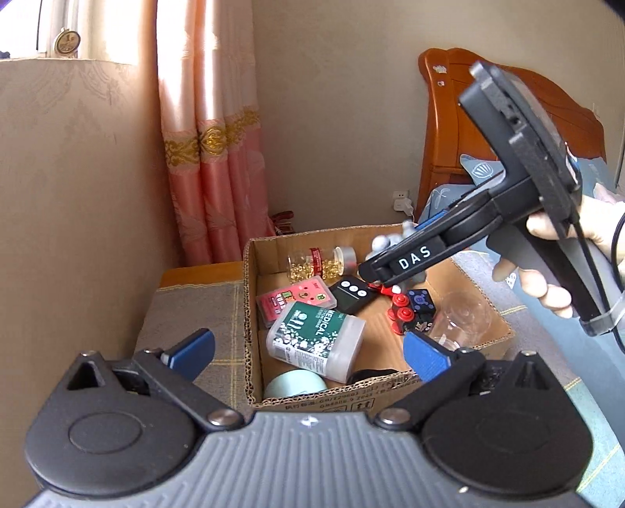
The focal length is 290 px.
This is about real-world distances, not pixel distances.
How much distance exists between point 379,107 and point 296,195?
0.534m

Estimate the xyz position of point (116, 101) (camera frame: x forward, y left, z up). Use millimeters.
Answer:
(310, 285, 238)

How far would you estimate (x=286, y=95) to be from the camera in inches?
39.72

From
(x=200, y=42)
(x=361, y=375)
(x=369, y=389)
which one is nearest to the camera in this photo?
(x=369, y=389)

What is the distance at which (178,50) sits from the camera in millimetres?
342

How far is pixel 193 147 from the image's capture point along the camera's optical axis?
0.448 meters

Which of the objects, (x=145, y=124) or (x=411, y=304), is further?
(x=145, y=124)

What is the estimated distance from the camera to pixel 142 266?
0.411 metres

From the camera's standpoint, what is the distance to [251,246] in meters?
0.381

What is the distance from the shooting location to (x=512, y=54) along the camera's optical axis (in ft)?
3.059

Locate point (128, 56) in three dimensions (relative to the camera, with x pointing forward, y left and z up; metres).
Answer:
(0.314, 0.296, 0.338)

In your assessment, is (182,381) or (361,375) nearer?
(182,381)

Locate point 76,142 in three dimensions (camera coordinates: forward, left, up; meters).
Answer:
(0.230, 0.265, 0.137)

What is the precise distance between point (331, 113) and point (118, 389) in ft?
3.968

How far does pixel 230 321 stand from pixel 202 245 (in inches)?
10.07

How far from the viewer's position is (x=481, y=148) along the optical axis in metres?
1.052

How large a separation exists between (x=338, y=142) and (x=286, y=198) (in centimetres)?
33.5

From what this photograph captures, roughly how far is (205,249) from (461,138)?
1.085 meters

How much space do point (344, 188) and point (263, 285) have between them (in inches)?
38.32

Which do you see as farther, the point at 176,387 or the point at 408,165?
the point at 408,165

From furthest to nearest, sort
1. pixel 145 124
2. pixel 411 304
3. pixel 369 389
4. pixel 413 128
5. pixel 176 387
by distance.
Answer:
pixel 413 128, pixel 145 124, pixel 411 304, pixel 369 389, pixel 176 387

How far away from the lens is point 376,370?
27.4cm

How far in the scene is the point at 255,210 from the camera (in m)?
0.898
